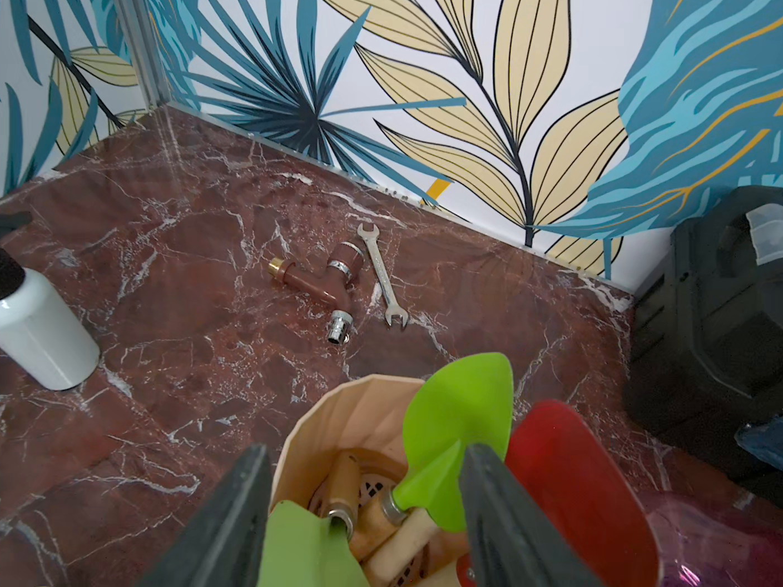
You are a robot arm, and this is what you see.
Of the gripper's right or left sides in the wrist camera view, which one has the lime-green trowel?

right

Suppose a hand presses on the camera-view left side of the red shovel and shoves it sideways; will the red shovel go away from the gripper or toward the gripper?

away from the gripper

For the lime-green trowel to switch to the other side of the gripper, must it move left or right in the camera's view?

left

